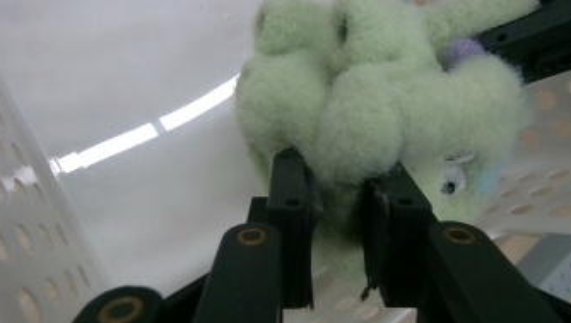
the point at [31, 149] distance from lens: 14.2 centimetres
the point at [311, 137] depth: 9.5 centimetres
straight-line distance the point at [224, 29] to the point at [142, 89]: 4.7 centimetres
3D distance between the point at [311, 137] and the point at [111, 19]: 11.7 centimetres
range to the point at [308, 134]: 9.5 centimetres
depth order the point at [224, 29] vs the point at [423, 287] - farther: the point at [224, 29]
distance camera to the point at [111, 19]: 15.9 centimetres
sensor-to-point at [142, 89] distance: 15.9 centimetres
